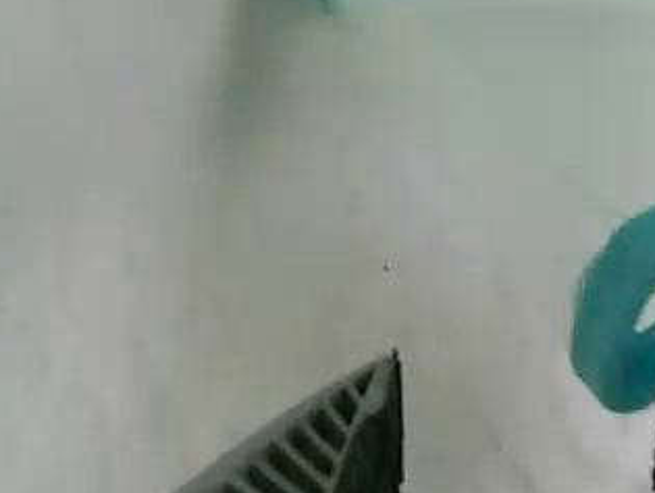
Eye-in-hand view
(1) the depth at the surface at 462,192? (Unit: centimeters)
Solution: 28.2 cm
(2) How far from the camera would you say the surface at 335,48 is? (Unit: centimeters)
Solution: 28.8 cm
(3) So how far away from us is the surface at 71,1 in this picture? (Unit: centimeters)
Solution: 29.6 cm
